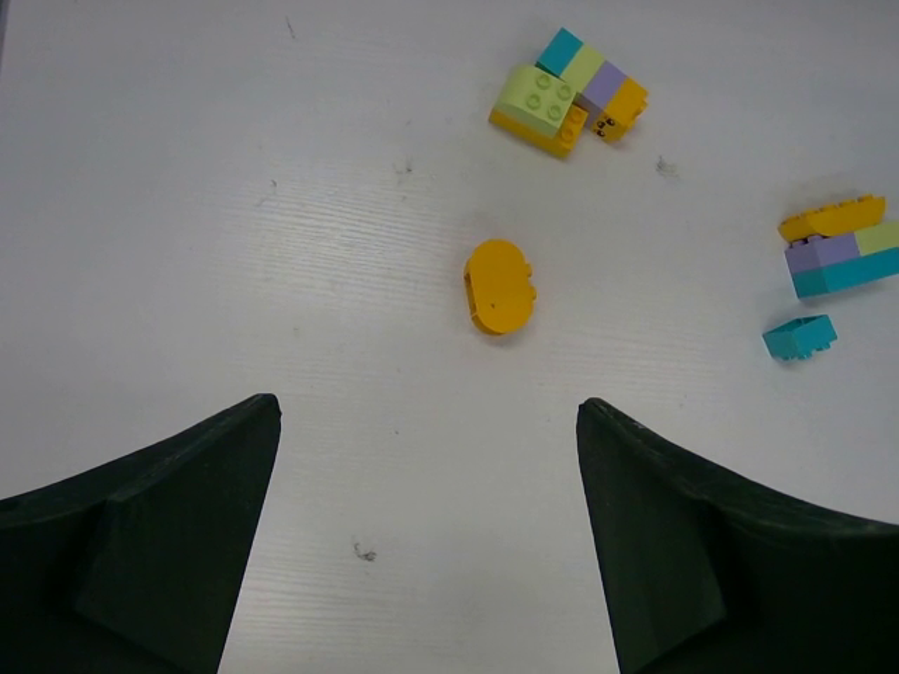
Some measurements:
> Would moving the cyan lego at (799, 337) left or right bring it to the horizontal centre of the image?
left
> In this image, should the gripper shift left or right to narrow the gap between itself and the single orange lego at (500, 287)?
right
